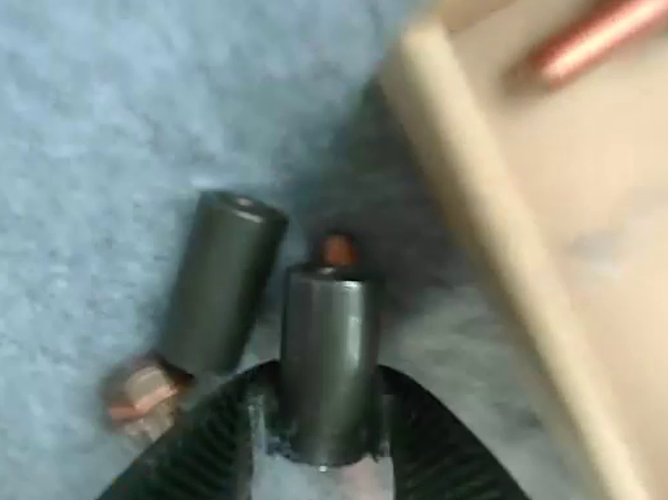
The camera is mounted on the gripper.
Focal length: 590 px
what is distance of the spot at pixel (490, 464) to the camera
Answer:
9.1 cm
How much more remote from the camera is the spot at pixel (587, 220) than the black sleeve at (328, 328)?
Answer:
2.7 cm
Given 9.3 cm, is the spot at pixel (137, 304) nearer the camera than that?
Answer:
no
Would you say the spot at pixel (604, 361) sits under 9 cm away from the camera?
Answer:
no
